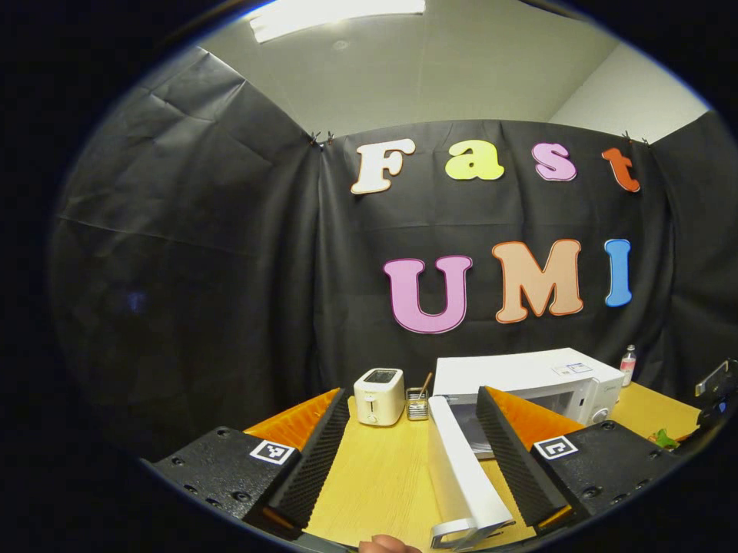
In this photo, of the microwave seen at <525, 376> and the surface at <392, 179>, the more distant one is the surface at <392, 179>.
The distance between the lens and the white toaster seen at <379, 395> is 594 millimeters.
The range from the camera to the small utensil holder seen at <417, 407> is 635 millimeters.
The estimated depth of the surface at <294, 363> from the camera is 782 millimeters.
The distance between the lens and the surface at <442, 159> is 851 millimeters.
Measured from the camera, the farther of the surface at <250, 398> and the surface at <462, 301> is the surface at <462, 301>.
Between the small utensil holder seen at <417, 407> and the white toaster seen at <379, 395>, the distance is 149 millimeters.
